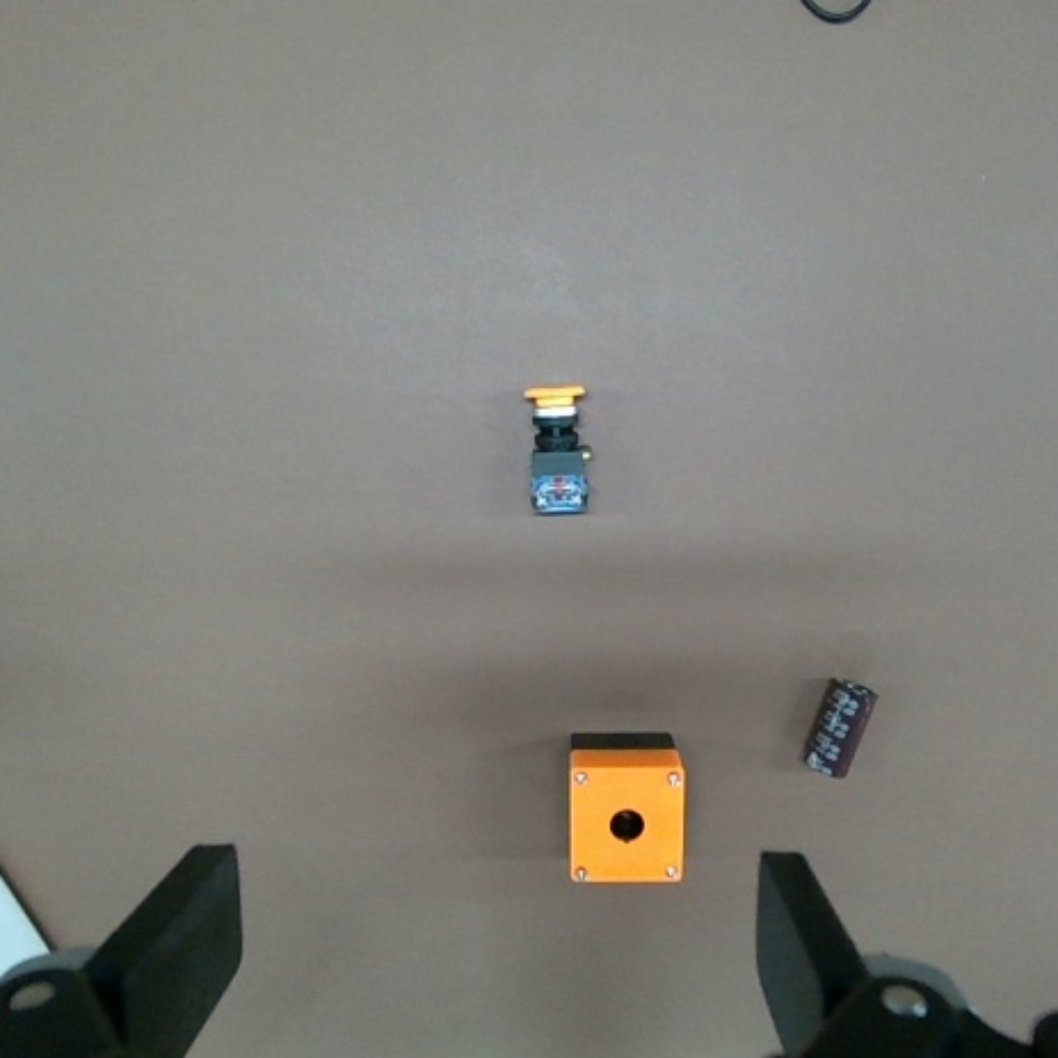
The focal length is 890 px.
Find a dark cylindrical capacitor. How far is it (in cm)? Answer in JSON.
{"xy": [846, 707], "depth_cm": 59.0}
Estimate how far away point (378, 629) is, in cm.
60.5
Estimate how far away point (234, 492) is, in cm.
59.0
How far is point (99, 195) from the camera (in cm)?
55.9
